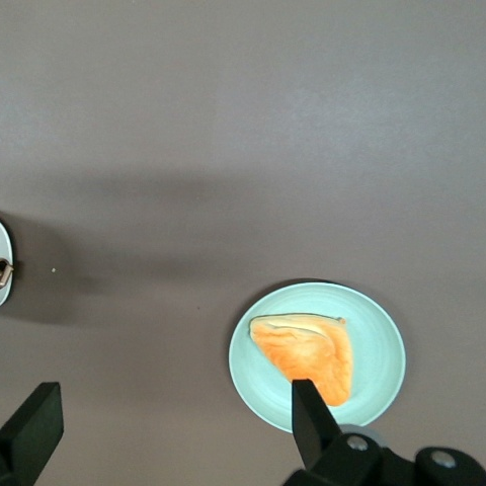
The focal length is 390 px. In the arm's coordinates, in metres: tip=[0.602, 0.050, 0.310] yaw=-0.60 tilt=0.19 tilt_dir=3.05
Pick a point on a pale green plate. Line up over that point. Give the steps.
Pale green plate: pixel (262, 385)
Spot straight below the gripper: (242, 231)
Gap right in the image ≈ 0.027 m
Gap up in the image ≈ -0.191 m
Image right, in the arm's axes = (cos(yaw), sin(yaw)) = (cos(-0.60), sin(-0.60)) = (0.825, -0.565)
Image up, in the arm's axes = (-sin(yaw), cos(yaw)) = (0.565, 0.825)
Move = gap right * image right + gap up * image up = 0.027 * (0.825, -0.565) + (-0.191) * (0.565, 0.825) = (-0.086, -0.173) m
Target = tip + move = (0.602, 0.050) + (-0.086, -0.173) = (0.516, -0.123) m
Distance to move = sqrt((-0.086)^2 + (-0.173)^2) = 0.193 m
Lined up to begin with (within 0.02 m)? 0.193 >= 0.02, so no
